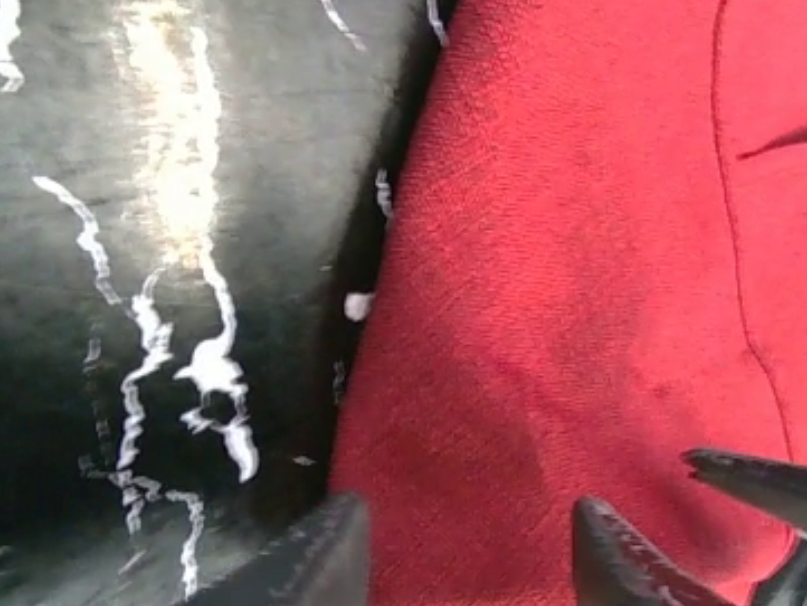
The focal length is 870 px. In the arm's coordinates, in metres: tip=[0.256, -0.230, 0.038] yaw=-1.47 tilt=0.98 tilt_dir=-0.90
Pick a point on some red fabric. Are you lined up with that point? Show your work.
Red fabric: pixel (691, 115)
Where the gripper would land if lowered straight down: (395, 481)
Gap right in the image ≈ 0.107 m
Gap up in the image ≈ 0.058 m
Image right, in the arm's axes = (cos(yaw), sin(yaw)) = (cos(-1.47), sin(-1.47)) = (0.101, -0.995)
Image up, in the arm's axes = (-sin(yaw), cos(yaw)) = (0.995, 0.101)
Move = gap right × image right + gap up × image up = 0.107 × (0.101, -0.995) + 0.058 × (0.995, 0.101) = (0.069, -0.101) m
New position = tip + move = (0.256, -0.230) + (0.069, -0.101) = (0.325, -0.331) m
Length of the move = √(0.069² + (-0.101)²) = 0.122 m
Lined up (within 0.02 m)? 0.122 ≥ 0.02, so no
